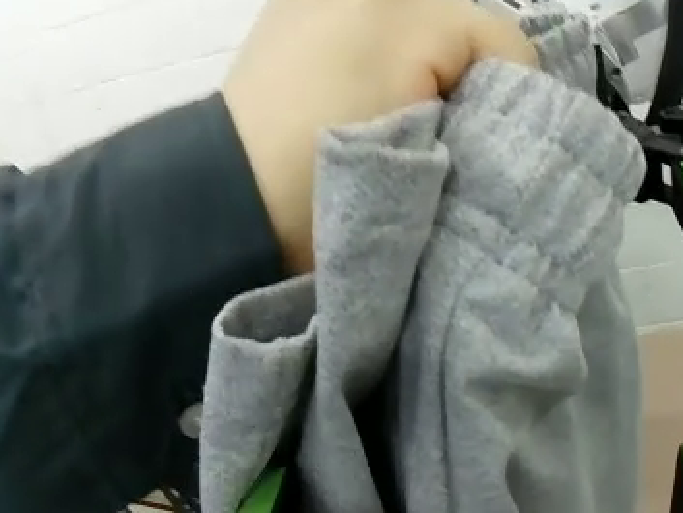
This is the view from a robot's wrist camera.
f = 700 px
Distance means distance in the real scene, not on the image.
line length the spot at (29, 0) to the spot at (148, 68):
0.42 m
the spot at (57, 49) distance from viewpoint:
1.75 m
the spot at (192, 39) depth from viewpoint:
1.68 m
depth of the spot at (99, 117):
1.81 m
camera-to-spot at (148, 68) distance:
1.73 m
